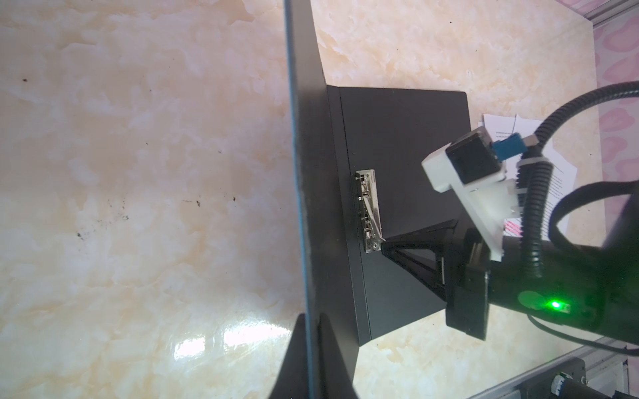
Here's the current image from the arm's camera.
Can you tell how far the point at (79, 40) is from the camera, in inches? Answer: 7.8 in or so.
I wonder if the point at (289, 178) is further away from the camera than the point at (452, 130). Write 1 for yes and 0 for no. Answer: 0
Let me know the depth of the point at (275, 56). Answer in inches. Answer: Depth: 10.2 in.
what's the real distance the point at (197, 293) to the point at (79, 40)
Answer in inches. Answer: The distance is about 9.4 in.
Say how far the point at (275, 56) is from the point at (549, 26). Answer in inches. Answer: They're about 24.4 in apart.
How far off is the point at (549, 26) from whoever took this picture, in inches? Answer: Roughly 18.8 in.
Say which is nearer to the lens: the point at (572, 317) or the point at (197, 293). Answer: That would be the point at (572, 317).
